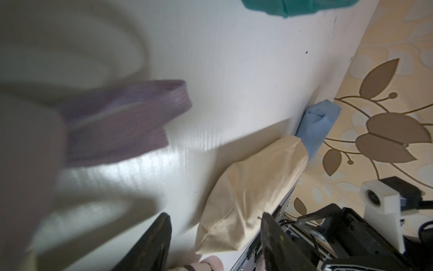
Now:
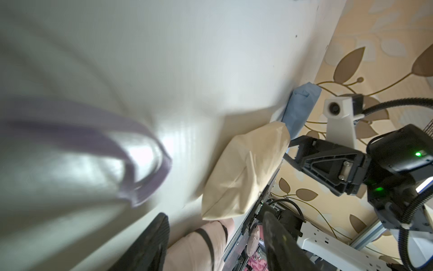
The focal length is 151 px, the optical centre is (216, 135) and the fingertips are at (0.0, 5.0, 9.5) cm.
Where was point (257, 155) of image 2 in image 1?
[251, 191]
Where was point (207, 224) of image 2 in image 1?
[197, 263]
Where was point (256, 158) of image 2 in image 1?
[246, 197]
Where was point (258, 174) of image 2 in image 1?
[248, 216]
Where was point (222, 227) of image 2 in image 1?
[209, 269]
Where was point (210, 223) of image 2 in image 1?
[199, 263]
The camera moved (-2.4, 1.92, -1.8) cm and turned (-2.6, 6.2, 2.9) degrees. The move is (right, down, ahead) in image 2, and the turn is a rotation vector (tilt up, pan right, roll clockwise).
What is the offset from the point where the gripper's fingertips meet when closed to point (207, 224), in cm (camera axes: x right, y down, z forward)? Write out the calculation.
In image 1: (197, 263)
Lens distortion: small
With the camera's turn undone = (197, 263) rotated by (2.6, -6.2, -2.9) degrees = (187, 255)
Shift in y = 255 − 224 = 31 px
Pixels from centre = 255 − 135 = 120 px
Depth = (focal length × move down − pixels from centre × move ahead) ÷ shift = (151 × 1.92 − 120 × (-1.8)) ÷ 31 = (289.92 − (-216)) ÷ 31 = 505.92 ÷ 31 = 16.3 cm
Right of the camera ≈ -0.9 cm
Down from the camera ≈ 9.0 cm
Offset = (right, down, depth) − fingertips = (-0.9, 9.0, 16.3) − (0.0, 5.0, 9.5) = (-0.9, 4.0, 6.8) cm
Between the fingers? no
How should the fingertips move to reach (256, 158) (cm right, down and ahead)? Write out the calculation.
In image 1: (246, 197)
Lens distortion: small
With the camera's turn undone = (246, 197) rotated by (2.6, -6.2, -2.9) degrees = (232, 187)
Shift in y = 187 − 158 = 29 px
Pixels from centre = 187 − 135 = 52 px
Depth = (focal length × move down − pixels from centre × move ahead) ÷ shift = (151 × 1.92 − 52 × (-1.8)) ÷ 29 = (289.92 − (-93.6)) ÷ 29 = 383.52 ÷ 29 = 13.2 cm
Right of the camera = (x − centre x) × depth ÷ focal length = (256 − 216) × 13.2 ÷ 151 = 3.5 cm
Down from the camera = (y − centre y) × depth ÷ focal length = (158 − 135) × 13.2 ÷ 151 = 2.0 cm
Offset = (right, down, depth) − fingertips = (3.5, 2.0, 13.2) − (0.0, 5.0, 9.5) = (3.5, -3.0, 3.7) cm
Between the fingers? no
